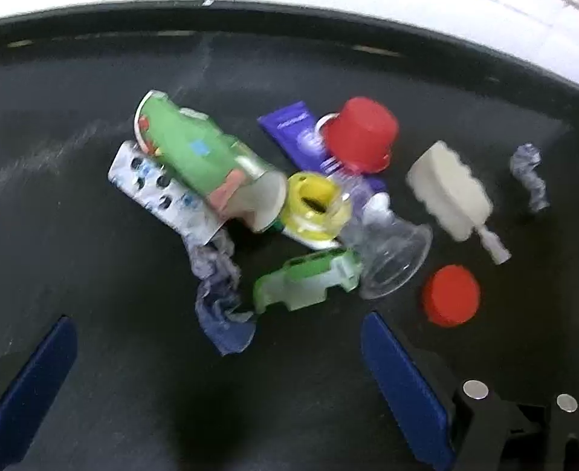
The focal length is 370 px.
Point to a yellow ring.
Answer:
(314, 204)

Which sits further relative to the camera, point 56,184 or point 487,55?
point 487,55

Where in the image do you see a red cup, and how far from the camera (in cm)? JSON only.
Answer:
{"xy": [362, 135], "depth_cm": 29.3}

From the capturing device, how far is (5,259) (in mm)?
241

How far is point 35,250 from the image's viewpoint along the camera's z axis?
0.250m

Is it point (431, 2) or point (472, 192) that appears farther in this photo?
point (431, 2)

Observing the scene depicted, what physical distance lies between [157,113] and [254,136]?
97 millimetres

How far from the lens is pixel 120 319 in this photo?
9.63 inches

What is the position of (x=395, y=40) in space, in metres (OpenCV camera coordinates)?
(0.144, -0.237, 0.409)

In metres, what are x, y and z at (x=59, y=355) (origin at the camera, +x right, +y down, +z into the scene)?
(-0.065, 0.037, 0.089)

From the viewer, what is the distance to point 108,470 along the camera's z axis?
0.198 metres

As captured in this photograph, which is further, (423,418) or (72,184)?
(72,184)

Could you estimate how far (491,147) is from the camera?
15.37 inches

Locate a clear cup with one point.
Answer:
[390, 256]

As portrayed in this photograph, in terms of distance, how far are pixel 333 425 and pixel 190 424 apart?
10.1cm

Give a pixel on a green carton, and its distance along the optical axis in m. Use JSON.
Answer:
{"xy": [208, 159], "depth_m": 0.248}

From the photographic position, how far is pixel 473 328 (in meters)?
0.292

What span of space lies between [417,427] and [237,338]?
16.9 centimetres

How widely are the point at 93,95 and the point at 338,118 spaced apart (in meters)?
0.248

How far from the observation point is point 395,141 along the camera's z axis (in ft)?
1.184

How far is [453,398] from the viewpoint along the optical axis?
0.079 m

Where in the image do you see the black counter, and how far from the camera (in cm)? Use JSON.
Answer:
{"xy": [3, 243], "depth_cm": 24.5}

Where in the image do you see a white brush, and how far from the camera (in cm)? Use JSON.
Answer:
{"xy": [447, 189], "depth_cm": 29.5}
